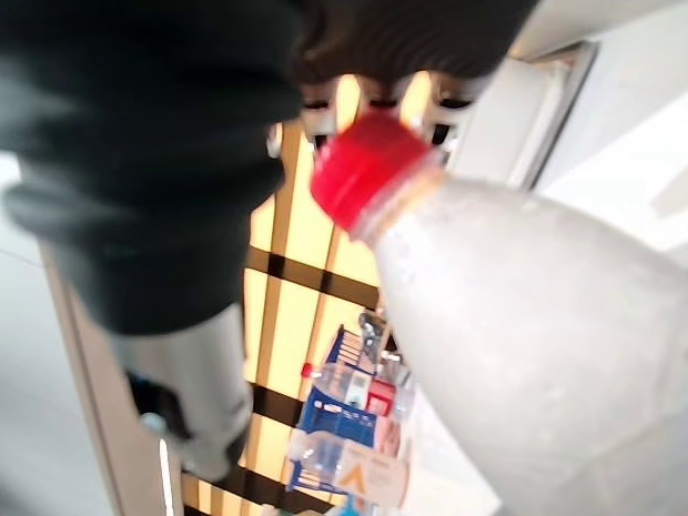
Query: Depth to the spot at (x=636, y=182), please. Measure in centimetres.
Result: The distance between the lens and the spot at (x=636, y=182) is 24.2 cm.
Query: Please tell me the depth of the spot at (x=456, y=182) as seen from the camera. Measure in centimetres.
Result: The spot at (x=456, y=182) sits 9.2 cm from the camera.
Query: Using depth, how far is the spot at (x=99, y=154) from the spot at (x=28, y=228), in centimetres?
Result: The distance from the spot at (x=99, y=154) to the spot at (x=28, y=228) is 1.9 cm.
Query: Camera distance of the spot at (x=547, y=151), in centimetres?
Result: The depth of the spot at (x=547, y=151) is 41.1 cm.
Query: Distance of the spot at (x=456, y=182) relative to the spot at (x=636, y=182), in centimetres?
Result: From the spot at (x=636, y=182) to the spot at (x=456, y=182) it is 22.3 cm.
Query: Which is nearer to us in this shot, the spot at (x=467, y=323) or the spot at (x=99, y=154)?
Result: Comparing how far the spot at (x=467, y=323) and the spot at (x=99, y=154) are from the camera, the nearer is the spot at (x=99, y=154).
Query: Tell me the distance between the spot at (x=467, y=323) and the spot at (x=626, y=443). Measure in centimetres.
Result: The spot at (x=626, y=443) lies at a distance from the spot at (x=467, y=323) of about 3.2 cm.
